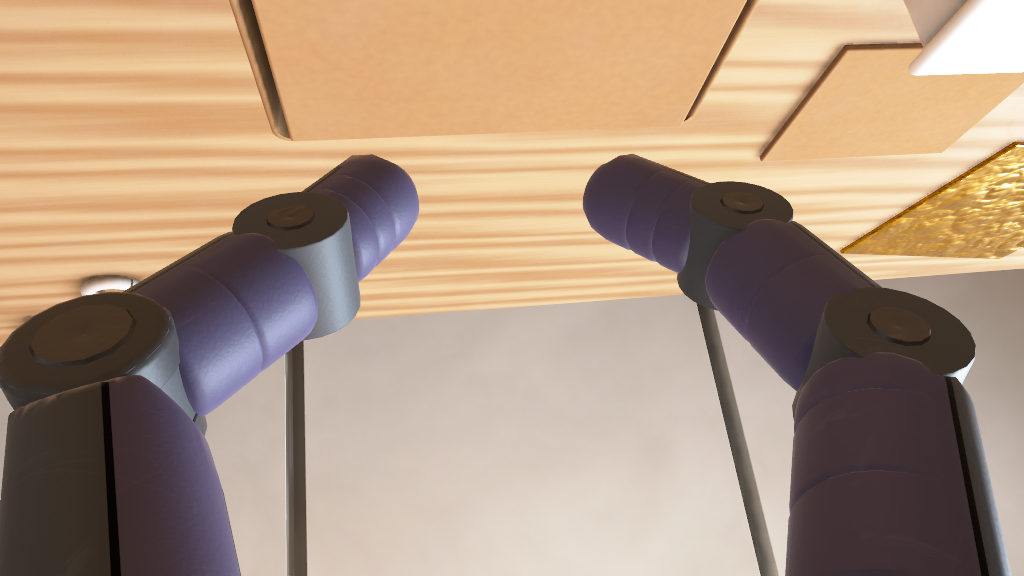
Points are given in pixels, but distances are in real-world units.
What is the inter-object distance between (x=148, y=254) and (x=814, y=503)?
789 mm

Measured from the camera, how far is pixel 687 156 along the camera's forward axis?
0.700 meters

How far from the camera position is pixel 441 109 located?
37.8cm

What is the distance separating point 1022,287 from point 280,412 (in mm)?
1934

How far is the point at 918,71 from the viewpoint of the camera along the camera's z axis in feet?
1.575

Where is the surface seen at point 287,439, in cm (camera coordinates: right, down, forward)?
(-49.6, 33.5, 160.0)

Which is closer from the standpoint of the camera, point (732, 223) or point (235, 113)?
point (732, 223)

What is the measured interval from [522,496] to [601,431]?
0.772ft

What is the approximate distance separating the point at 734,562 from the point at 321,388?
990mm

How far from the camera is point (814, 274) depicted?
0.100 m

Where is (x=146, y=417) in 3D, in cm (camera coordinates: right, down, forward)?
(-3.9, 1.4, 7.7)

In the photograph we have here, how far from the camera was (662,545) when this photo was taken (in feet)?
5.187

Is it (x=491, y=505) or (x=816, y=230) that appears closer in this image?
(x=816, y=230)

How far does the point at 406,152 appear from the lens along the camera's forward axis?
635mm

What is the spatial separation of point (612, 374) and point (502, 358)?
26.4cm

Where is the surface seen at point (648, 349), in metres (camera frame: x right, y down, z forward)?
(0.331, 0.149, 1.756)

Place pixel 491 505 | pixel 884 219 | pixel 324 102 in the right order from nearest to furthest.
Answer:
pixel 324 102 → pixel 884 219 → pixel 491 505

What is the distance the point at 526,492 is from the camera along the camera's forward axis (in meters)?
1.593

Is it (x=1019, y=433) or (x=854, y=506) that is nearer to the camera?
(x=854, y=506)

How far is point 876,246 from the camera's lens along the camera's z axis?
96.3 cm

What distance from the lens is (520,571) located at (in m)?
1.528

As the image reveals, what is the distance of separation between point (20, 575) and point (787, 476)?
5.888 ft

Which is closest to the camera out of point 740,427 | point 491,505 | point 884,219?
point 884,219
